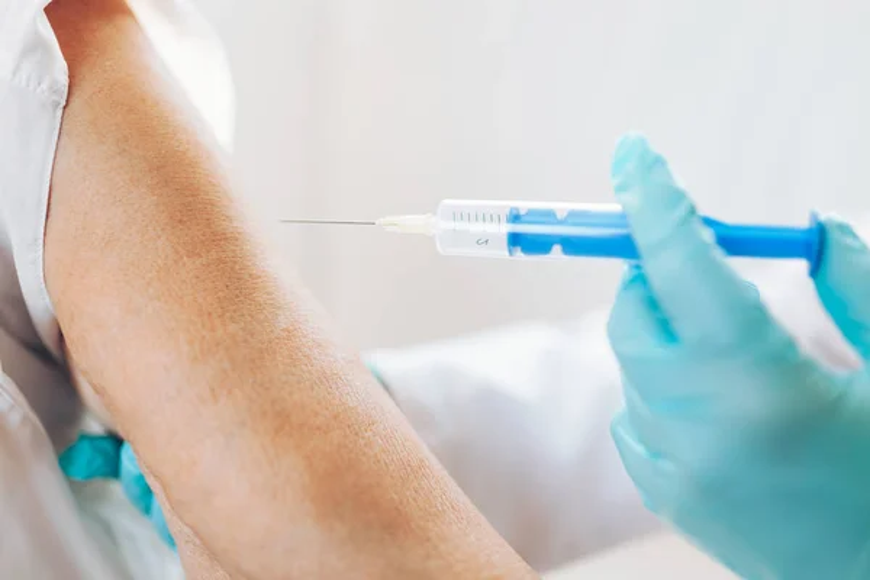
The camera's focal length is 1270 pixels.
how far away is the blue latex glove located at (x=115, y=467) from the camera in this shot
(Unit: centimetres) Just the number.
36.7
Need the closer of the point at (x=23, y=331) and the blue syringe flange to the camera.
blue syringe flange
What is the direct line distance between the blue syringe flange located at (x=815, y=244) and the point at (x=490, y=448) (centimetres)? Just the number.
15.3
